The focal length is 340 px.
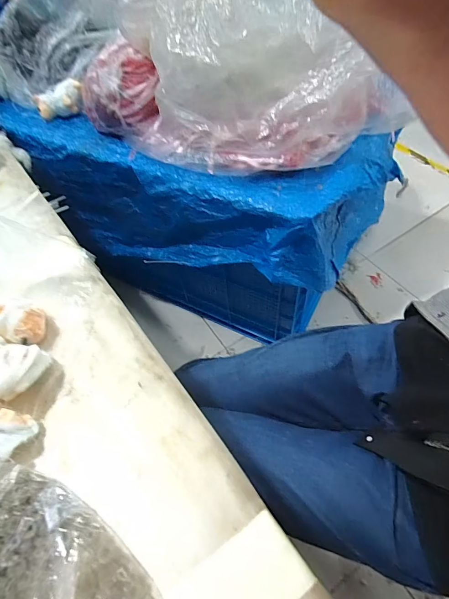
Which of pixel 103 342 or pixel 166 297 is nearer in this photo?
pixel 103 342

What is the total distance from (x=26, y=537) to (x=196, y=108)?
0.66m

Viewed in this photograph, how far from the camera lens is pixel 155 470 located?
0.23 metres

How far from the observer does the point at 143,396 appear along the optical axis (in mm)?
259

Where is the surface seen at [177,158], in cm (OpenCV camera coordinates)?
(-9.2, -27.6, 67.2)

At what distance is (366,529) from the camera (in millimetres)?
317

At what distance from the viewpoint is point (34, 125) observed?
85.4 cm

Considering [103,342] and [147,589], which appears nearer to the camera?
[147,589]

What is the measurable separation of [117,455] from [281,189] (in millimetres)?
543

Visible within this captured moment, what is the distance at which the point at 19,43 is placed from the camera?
860 millimetres

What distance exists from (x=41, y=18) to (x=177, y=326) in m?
0.90

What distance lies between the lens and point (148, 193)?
74.4 cm

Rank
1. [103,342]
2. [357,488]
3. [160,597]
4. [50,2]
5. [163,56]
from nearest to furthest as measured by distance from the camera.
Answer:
[160,597], [103,342], [357,488], [163,56], [50,2]

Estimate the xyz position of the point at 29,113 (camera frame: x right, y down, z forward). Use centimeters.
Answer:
(-50.3, -47.9, 88.4)

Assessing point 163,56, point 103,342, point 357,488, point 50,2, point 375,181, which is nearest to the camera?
point 103,342

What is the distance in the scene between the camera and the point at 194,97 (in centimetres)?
62.1

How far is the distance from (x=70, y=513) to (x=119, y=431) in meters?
0.06

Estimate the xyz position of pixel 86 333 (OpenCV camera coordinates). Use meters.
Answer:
(-0.119, 0.029, 0.296)

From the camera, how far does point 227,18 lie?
53.1 cm

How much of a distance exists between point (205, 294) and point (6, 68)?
77.8 centimetres

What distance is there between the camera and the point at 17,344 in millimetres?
269

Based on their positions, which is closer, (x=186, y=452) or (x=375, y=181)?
(x=186, y=452)

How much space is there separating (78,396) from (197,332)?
32.65 inches
